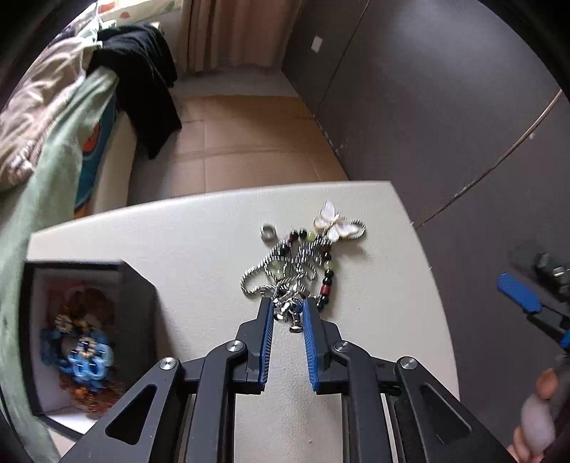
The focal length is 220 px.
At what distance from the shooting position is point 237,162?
2.519 ft

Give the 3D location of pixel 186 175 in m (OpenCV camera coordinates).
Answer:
(-0.361, -0.258, 0.701)

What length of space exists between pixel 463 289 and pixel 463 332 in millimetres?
129

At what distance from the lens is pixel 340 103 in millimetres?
772

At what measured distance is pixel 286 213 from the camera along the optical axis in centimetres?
19.3

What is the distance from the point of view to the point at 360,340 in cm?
16.1

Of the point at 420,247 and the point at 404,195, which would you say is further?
the point at 404,195

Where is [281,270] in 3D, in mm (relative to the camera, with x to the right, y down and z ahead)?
(-4, 18, 170)

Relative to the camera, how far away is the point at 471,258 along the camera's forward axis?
405 millimetres

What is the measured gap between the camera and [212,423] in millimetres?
38

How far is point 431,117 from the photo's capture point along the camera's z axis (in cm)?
41.9

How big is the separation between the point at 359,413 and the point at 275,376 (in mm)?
112

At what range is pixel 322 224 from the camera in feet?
0.633

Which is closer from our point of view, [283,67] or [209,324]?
[209,324]

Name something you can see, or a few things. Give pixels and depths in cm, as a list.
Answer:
- silver pendant (290, 310): 15.7 cm

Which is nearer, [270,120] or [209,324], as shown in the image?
[209,324]

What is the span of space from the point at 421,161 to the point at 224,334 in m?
0.637

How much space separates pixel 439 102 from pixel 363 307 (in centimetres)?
58.6
